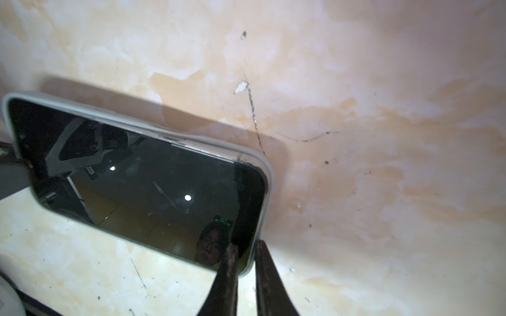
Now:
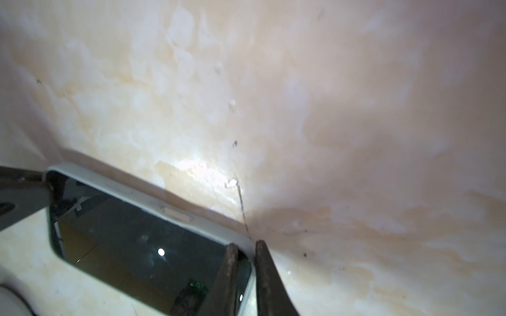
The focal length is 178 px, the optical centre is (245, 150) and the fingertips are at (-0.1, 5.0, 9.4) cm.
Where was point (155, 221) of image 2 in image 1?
[143, 143]
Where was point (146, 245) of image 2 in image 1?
[136, 177]
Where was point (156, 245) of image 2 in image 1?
[150, 175]
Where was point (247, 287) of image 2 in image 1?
[261, 210]
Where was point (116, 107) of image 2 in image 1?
[97, 10]
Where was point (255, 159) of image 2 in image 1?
[268, 50]
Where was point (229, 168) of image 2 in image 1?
[237, 68]
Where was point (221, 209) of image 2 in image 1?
[229, 122]
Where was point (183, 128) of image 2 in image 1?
[180, 25]
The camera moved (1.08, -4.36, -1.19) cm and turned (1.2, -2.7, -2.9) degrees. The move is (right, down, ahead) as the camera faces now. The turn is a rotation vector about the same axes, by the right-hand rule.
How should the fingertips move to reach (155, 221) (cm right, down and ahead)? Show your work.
In image 1: (143, 143)
Lens distortion: small
With the camera's turn undone = (143, 143) rotated by (-1.2, 2.7, 2.9) degrees = (154, 142)
Shift in y = 142 − 221 = -79 px
Pixels from centre = 142 − 150 = -8 px
Depth = (focal length × move down − pixels from centre × move ahead) ÷ shift = (178 × (-4.36) − (-8) × (-1.19)) ÷ (-79) = (-776.08 − 9.52) ÷ (-79) = -785.6 ÷ (-79) = 9.9 cm
Right of the camera ≈ -5.1 cm
Down from the camera ≈ 3.7 cm
From the fingertips = (right, down, depth) − fingertips = (-5.1, 3.7, 9.9) − (-0.1, 5.0, 9.4) = (-5.0, -1.3, 0.5) cm
Would closing now pinch that exact spot? maybe
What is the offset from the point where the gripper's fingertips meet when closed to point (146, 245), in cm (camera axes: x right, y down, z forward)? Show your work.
In image 1: (136, 177)
Lens distortion: small
With the camera's turn undone = (136, 177) rotated by (-1.2, 2.7, 2.9) degrees = (146, 175)
Shift in y = 175 − 245 = -70 px
Pixels from centre = 175 − 150 = 25 px
Depth = (focal length × move down − pixels from centre × move ahead) ÷ shift = (178 × (-4.36) − 25 × (-1.19)) ÷ (-70) = (-776.08 − (-29.75)) ÷ (-70) = -746.33 ÷ (-70) = 10.7 cm
Right of the camera ≈ -6.0 cm
Down from the camera ≈ 5.4 cm
From the fingertips = (right, down, depth) − fingertips = (-6.0, 5.4, 10.7) − (-0.1, 5.0, 9.4) = (-5.9, 0.4, 1.3) cm
Would closing now pinch that exact spot? no
